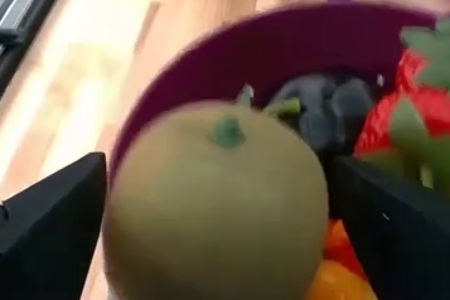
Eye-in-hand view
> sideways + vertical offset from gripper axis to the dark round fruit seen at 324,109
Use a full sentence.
Depth aside, aligning with the dark round fruit seen at 324,109 needs a move of 1.6 inches right and 0.0 inches up.
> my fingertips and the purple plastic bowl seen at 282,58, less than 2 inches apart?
No.
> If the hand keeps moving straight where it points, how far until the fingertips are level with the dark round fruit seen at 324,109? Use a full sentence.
The dark round fruit seen at 324,109 lies ahead of the gripper tips, along the gripper axis, by 1.8 inches.
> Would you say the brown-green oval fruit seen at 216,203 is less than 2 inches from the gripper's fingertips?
Yes.
